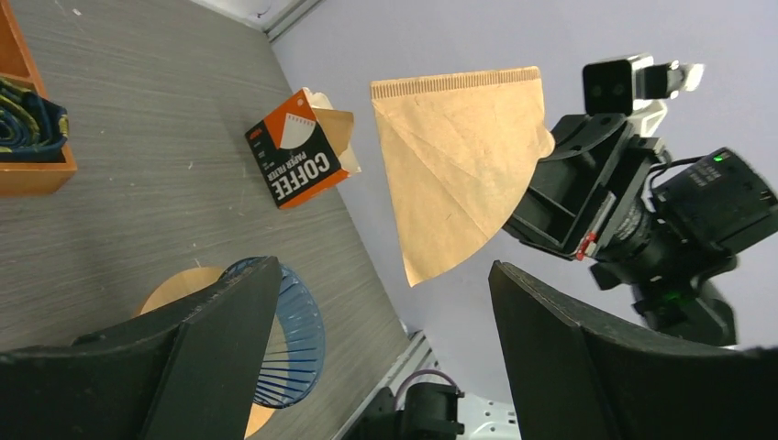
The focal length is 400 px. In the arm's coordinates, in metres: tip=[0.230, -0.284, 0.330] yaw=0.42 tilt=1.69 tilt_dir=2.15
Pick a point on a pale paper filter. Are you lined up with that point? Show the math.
Pale paper filter: pixel (465, 137)
Spot straight below the gripper: below the picture
Gap right in the picture: about 0.023 m
Gap up in the picture: about 0.099 m
Picture right, in the arm's axes = (cos(yaw), sin(yaw)) = (cos(0.42), sin(0.42)) = (0.913, 0.408)
Picture up, in the arm's axes = (-sin(yaw), cos(yaw)) = (-0.408, 0.913)
Move = gap right * picture right + gap up * picture up = 0.023 * (0.913, 0.408) + 0.099 * (-0.408, 0.913) = (-0.019, 0.100) m
Target = tip + move = (0.230, -0.284) + (-0.019, 0.100) = (0.211, -0.184) m
Distance to move = sqrt((-0.019)^2 + 0.100^2) = 0.102 m
Lined up (within 0.02 m)? 0.102 >= 0.02, so no
